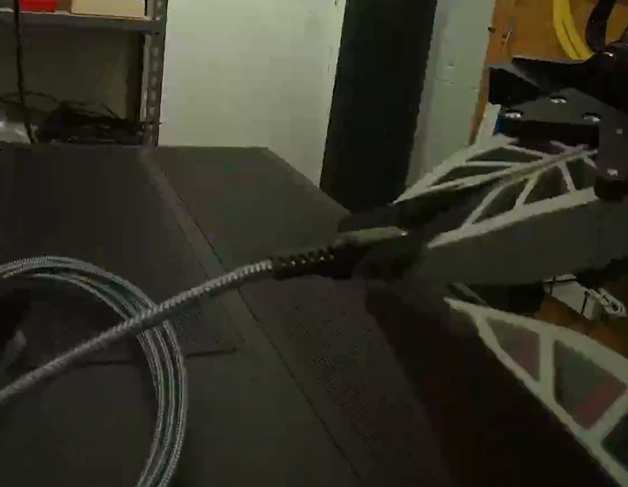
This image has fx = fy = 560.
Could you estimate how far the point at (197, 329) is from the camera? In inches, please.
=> 12.8 in
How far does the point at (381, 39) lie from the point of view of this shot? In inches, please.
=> 63.5 in
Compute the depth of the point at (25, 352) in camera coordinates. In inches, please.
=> 10.8 in
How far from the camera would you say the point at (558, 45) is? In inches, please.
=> 49.7 in
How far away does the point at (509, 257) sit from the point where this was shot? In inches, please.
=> 6.9 in
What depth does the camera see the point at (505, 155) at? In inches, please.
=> 8.1 in
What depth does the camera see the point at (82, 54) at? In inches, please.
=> 58.5 in
